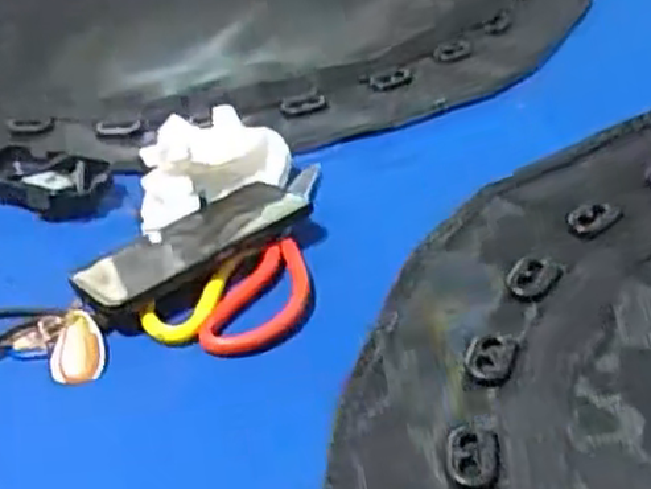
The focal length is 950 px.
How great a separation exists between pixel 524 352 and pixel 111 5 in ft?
2.399

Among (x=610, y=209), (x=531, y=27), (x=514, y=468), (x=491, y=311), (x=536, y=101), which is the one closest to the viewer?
(x=514, y=468)

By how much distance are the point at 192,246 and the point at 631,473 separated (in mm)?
367

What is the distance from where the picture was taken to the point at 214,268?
63.5 centimetres

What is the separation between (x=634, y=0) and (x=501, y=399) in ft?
2.124

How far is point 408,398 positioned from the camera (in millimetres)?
545

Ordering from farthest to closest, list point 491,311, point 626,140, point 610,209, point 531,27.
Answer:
point 531,27
point 626,140
point 610,209
point 491,311

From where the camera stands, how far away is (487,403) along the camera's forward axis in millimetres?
536

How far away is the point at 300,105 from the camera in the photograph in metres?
0.834

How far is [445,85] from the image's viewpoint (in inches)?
34.36

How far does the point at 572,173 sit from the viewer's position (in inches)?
28.61

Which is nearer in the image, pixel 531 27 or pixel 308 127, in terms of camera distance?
pixel 308 127

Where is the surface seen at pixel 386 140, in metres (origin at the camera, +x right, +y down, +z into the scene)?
(0.050, -0.086, 0.788)

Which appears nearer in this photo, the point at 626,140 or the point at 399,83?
the point at 626,140

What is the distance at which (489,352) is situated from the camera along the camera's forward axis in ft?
1.861

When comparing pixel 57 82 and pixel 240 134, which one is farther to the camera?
pixel 57 82

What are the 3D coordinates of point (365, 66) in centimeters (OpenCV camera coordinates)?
(3.7, -16.6, 88.8)

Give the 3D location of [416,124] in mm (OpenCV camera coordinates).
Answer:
(77, -101, 801)

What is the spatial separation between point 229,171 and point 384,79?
9.05 inches

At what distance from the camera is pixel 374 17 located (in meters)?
0.990

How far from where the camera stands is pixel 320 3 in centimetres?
104.6

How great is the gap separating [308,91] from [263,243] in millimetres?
237

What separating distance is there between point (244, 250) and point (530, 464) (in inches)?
9.48
